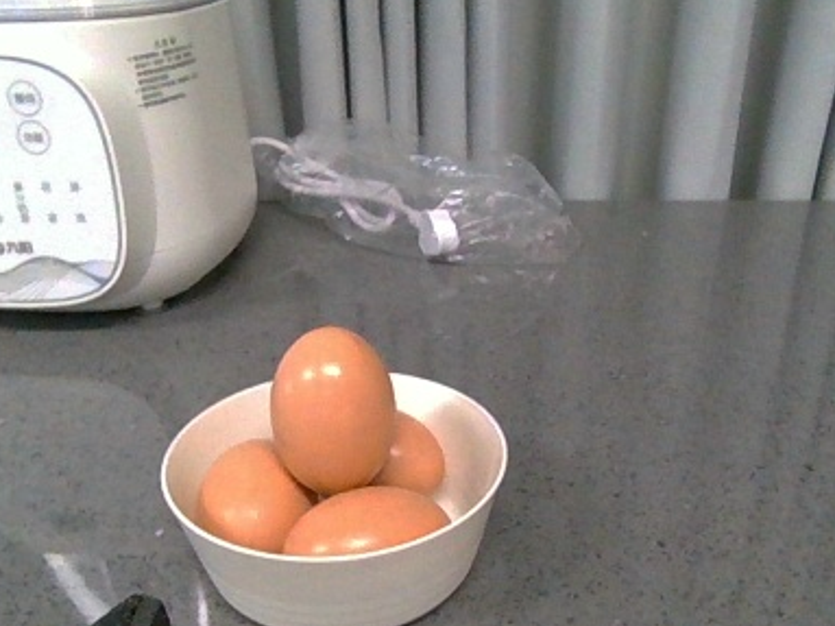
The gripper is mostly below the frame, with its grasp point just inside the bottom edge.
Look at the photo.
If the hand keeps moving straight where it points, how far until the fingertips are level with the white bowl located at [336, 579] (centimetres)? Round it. Approx. 12 centimetres.
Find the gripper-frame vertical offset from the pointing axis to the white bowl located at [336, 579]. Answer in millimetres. 98 millimetres down.
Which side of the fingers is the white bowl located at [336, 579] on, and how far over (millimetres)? 38 millimetres left.
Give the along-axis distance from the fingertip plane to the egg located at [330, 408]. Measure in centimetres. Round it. Approx. 17 centimetres.
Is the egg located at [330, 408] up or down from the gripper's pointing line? Down.
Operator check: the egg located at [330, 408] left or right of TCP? Left.
